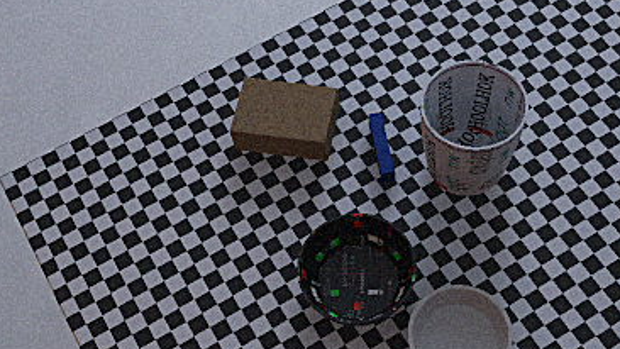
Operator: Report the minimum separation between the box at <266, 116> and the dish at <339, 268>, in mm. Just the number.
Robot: 73
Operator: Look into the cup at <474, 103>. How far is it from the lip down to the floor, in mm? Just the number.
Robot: 88
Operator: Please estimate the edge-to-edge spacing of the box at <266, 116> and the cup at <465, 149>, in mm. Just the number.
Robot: 83
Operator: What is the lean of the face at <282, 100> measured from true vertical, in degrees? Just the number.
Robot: 90
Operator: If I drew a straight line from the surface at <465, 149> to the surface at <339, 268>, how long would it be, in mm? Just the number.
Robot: 147
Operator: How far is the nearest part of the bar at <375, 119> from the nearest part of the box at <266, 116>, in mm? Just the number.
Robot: 30
